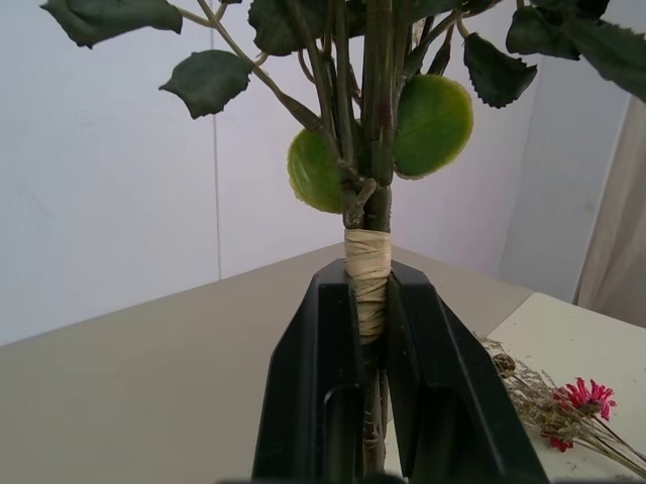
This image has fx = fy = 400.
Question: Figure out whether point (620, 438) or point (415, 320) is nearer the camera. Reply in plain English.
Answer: Checking point (415, 320) against point (620, 438), the one with less depth is point (415, 320).

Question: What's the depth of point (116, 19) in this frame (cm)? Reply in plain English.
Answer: Seen from the camera, point (116, 19) lies at a depth of 8.8 centimetres.

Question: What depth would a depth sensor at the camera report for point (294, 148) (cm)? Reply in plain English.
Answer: Point (294, 148) lies at roughly 9.7 centimetres from the camera.

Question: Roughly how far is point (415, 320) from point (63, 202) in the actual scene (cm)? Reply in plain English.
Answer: The actual distance between point (415, 320) and point (63, 202) is close to 54.4 centimetres.

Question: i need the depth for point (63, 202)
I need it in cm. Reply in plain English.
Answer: The depth of point (63, 202) is 48.9 centimetres.

